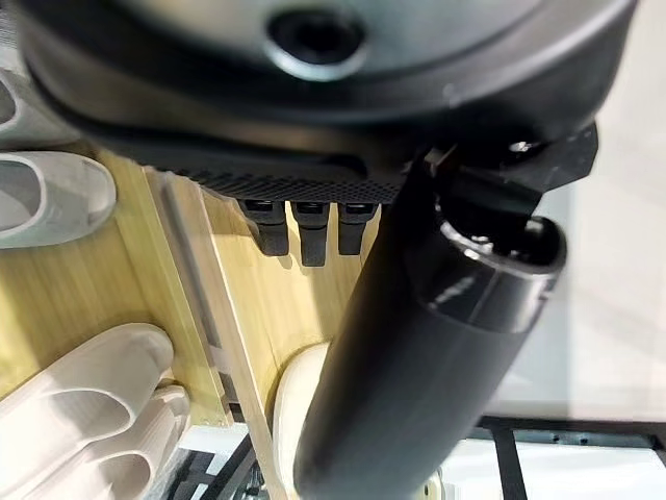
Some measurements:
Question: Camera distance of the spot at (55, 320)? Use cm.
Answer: 34.7

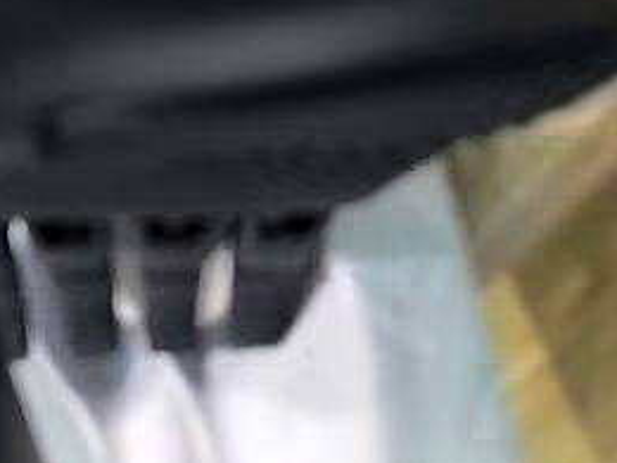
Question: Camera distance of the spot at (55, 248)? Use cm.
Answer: 11.9

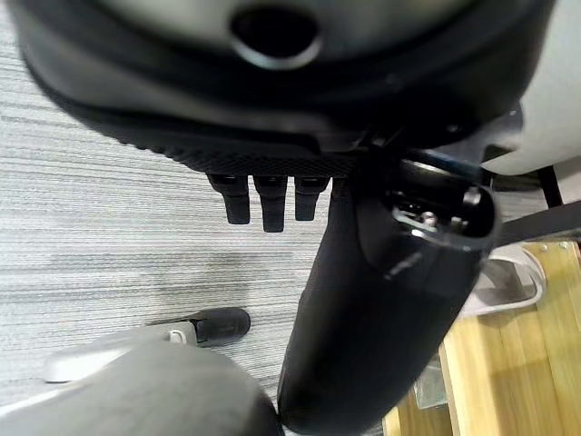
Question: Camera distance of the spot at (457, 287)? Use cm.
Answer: 5.8

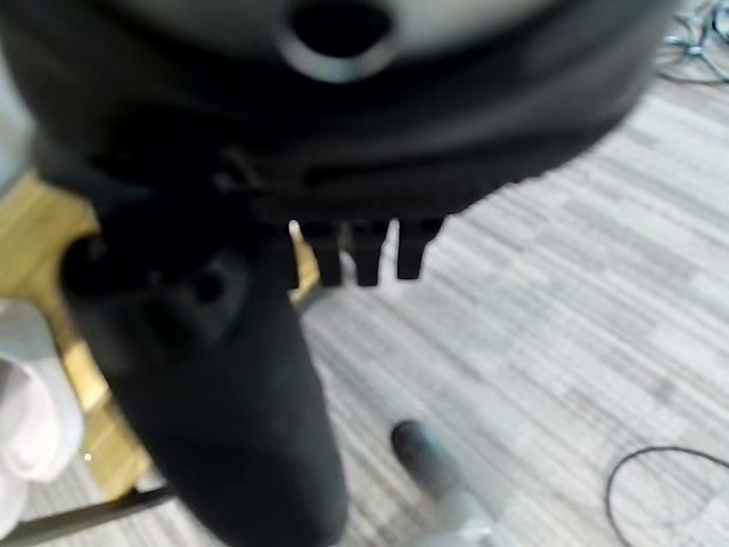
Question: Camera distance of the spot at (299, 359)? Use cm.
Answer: 9.3

